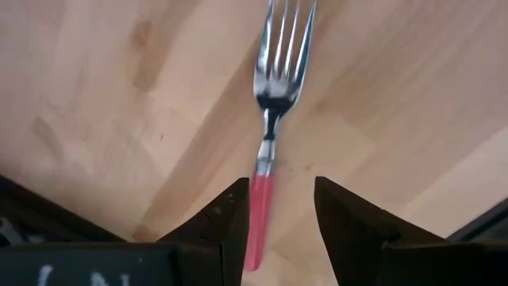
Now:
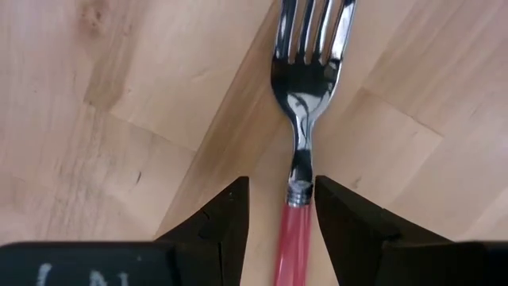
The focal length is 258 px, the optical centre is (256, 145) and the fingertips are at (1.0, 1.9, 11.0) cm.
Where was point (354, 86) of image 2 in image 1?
[312, 99]
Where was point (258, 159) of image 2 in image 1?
[240, 138]
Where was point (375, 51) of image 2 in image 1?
[330, 74]
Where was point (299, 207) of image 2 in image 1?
[264, 176]
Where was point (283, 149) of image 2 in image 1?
[257, 133]
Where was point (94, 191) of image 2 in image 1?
[133, 143]
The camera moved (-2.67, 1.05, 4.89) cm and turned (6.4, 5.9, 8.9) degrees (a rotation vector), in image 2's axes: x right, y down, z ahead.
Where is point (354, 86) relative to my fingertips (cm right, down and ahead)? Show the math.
Same point in image 1: (312, 99)
Lens distortion: small
Corrected for the turn = (312, 99) rotated by (-6.4, -5.9, -8.9) degrees = (279, 123)
Disparity in x = 279 - 354 = -75 px
Pixels from centre = 279 - 256 = 23 px
Depth = (focal length · move right - pixels from centre · move ahead) / disparity = (258 · (-2.67) - 23 · 4.89) / (-75) = (-688.86 - 112.47) / (-75) = -801.33 / (-75) = 10.7 cm
Right of the camera = (x - centre x) · depth / focal length = (354 - 256) · 10.7 / 258 = 4.1 cm
Down from the camera = (y - centre y) · depth / focal length = (86 - 145) · 10.7 / 258 = -2.4 cm
From the fingertips = (right, down, depth) - fingertips = (4.1, -2.4, 10.7) - (1.0, 1.9, 11.0) = (3.1, -4.3, -0.3) cm
Is that point where the fingertips would close? no
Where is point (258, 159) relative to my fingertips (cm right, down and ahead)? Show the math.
Same point in image 1: (240, 138)
Lens distortion: small
Corrected for the turn = (240, 138) rotated by (-6.4, -5.9, -8.9) degrees = (214, 172)
Disparity in x = 214 - 258 = -44 px
Pixels from centre = 214 - 256 = -42 px
Depth = (focal length · move right - pixels from centre · move ahead) / disparity = (258 · (-2.67) - (-42) · 4.89) / (-44) = (-688.86 - (-205.38)) / (-44) = -483.48 / (-44) = 11.0 cm
Right of the camera = (x - centre x) · depth / focal length = (258 - 256) · 11.0 / 258 = 0.1 cm
Down from the camera = (y - centre y) · depth / focal length = (159 - 145) · 11.0 / 258 = 0.6 cm
From the fingertips = (right, down, depth) - fingertips = (0.1, 0.6, 11.0) - (1.0, 1.9, 11.0) = (-0.9, -1.3, 0.0) cm
Is that point where the fingertips would close? maybe
